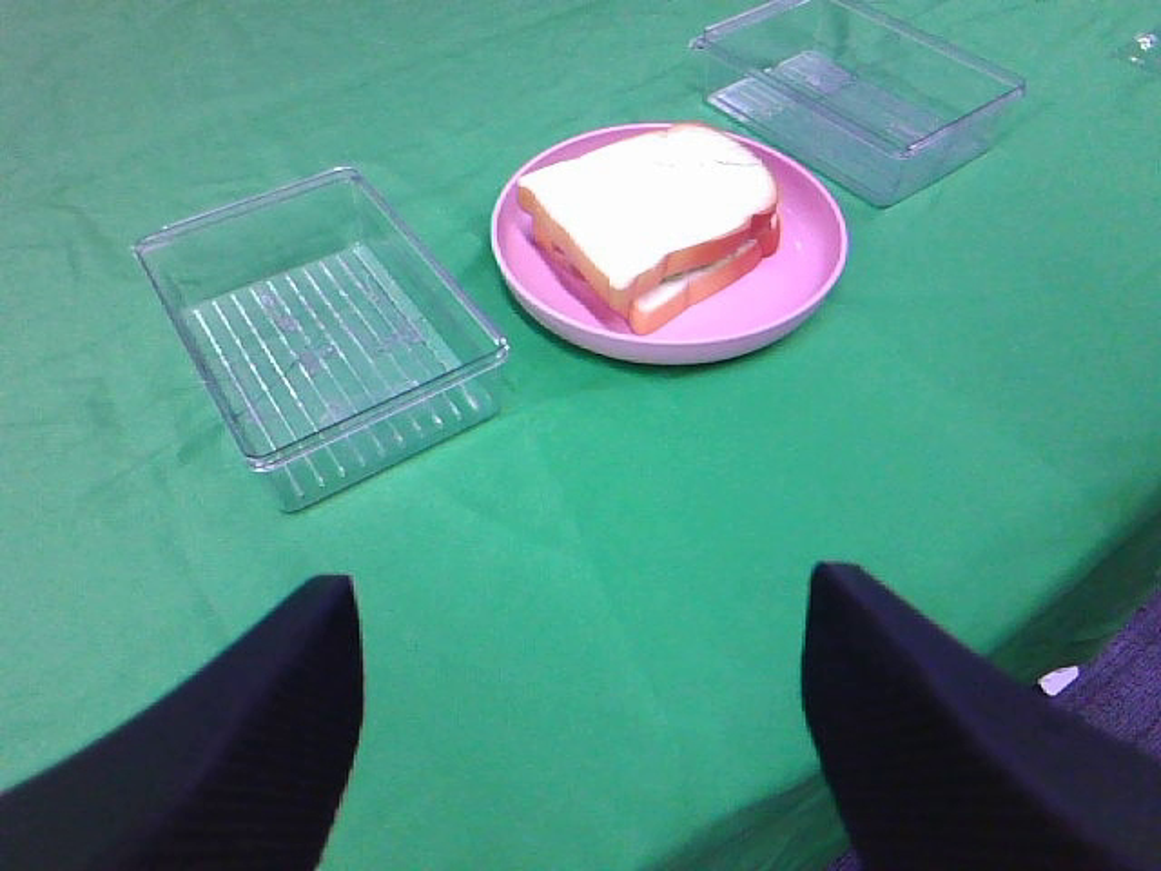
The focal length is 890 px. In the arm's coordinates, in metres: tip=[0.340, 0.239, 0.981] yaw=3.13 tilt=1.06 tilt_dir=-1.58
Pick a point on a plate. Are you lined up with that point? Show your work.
Plate: at (748, 316)
Spot straight below the gripper: below the image
Offset right in the image ≈ 0.106 m
Offset up in the image ≈ 0.314 m
Image right, in the arm's axes = (cos(yaw), sin(yaw)) = (cos(3.13), sin(3.13)) = (-1.000, 0.012)
Image up, in the arm's axes = (-sin(yaw), cos(yaw)) = (-0.012, -1.000)
Move = offset right × image right + offset up × image up = 0.106 × (-1.000, 0.012) + 0.314 × (-0.012, -1.000) = (-0.110, -0.313) m
Target = tip + move = (0.340, 0.239) + (-0.110, -0.313) = (0.230, -0.074) m
Length of the move = √((-0.110)² + (-0.313)²) = 0.332 m
Lined up (within 0.02 m)? 0.332 ≥ 0.02, so no
